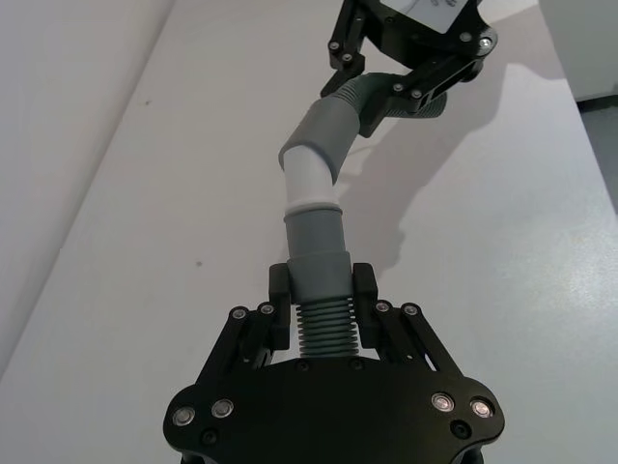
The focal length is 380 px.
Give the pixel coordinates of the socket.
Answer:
(324, 131)

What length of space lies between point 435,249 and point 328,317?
0.16 m

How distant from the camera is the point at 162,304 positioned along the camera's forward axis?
0.30m

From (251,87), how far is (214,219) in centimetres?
21.0

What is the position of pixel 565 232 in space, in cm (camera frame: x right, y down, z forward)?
(18.6, -0.1, 27.2)

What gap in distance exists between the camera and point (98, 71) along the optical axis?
0.50 meters

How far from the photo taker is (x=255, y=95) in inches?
18.14

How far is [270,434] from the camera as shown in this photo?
0.10 meters

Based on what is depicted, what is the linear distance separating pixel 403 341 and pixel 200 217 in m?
0.26

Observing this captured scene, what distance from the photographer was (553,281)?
10.09 inches

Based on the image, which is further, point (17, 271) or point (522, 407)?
point (17, 271)

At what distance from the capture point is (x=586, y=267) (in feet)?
0.84

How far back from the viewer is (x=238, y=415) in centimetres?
10.3

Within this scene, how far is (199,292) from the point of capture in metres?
0.30

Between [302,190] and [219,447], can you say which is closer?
[219,447]

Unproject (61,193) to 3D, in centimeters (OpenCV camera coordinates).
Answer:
(-26.2, -4.2, 40.1)

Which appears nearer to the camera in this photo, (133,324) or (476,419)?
(476,419)

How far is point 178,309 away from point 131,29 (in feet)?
1.58
